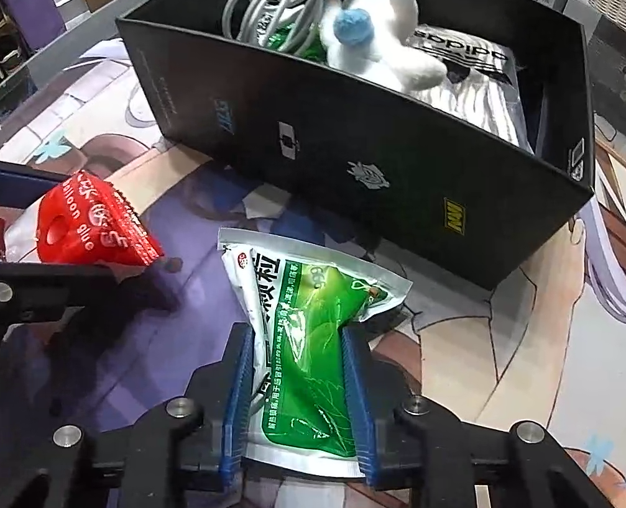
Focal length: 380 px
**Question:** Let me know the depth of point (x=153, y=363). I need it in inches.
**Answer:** 5.2 inches

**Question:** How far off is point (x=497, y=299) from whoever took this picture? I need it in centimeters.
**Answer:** 14.4 centimeters

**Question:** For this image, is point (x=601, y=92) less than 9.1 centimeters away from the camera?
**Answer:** Nope

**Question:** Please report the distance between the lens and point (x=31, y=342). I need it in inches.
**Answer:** 5.2 inches

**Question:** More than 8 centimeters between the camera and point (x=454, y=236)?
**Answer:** Yep

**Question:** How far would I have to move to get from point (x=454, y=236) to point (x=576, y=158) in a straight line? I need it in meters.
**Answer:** 0.052 meters

